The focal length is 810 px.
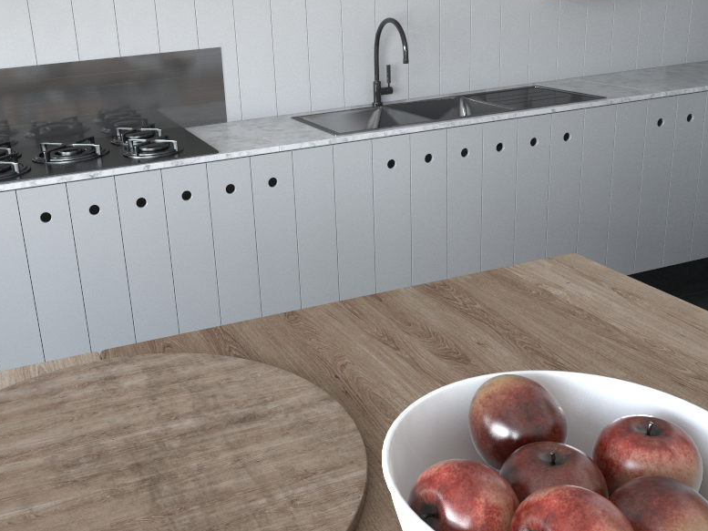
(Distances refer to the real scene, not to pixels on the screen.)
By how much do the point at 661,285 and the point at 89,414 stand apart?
10.3ft

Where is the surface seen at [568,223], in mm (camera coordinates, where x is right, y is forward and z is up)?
(862, 3362, 172)

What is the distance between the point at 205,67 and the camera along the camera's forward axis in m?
3.10

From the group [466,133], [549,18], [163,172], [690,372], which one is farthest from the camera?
[549,18]

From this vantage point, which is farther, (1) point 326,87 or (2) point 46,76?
(1) point 326,87

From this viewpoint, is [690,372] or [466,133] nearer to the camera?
[690,372]

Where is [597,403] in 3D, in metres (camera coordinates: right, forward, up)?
(0.24, 0.83, -0.14)

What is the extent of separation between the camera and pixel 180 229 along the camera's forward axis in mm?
2667

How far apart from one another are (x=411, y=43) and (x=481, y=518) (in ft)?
9.97

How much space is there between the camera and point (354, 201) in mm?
2917

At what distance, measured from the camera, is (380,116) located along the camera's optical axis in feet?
11.0

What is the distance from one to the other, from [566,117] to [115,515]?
270 centimetres

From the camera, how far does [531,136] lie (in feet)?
10.3

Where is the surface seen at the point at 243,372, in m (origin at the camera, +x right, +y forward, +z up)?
(-0.16, 1.16, -0.16)

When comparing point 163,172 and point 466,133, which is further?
point 466,133

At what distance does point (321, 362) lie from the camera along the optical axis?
1228mm

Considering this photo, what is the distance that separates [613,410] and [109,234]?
205cm

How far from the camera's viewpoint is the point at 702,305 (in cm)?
356

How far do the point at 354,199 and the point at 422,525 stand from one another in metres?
2.33

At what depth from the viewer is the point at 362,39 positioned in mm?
3343

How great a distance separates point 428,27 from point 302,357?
8.29ft

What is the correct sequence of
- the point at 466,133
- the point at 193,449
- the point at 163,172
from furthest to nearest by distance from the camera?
the point at 466,133 → the point at 163,172 → the point at 193,449

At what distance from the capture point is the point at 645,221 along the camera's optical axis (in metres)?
3.54
